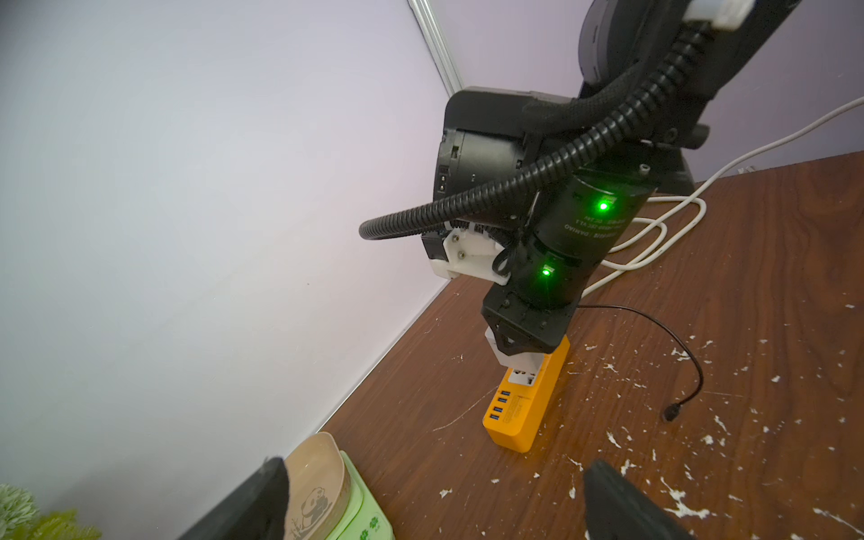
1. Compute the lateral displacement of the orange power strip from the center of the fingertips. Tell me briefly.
9.0 centimeters to the right to line up with the orange power strip.
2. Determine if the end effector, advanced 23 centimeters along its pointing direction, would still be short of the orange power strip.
No
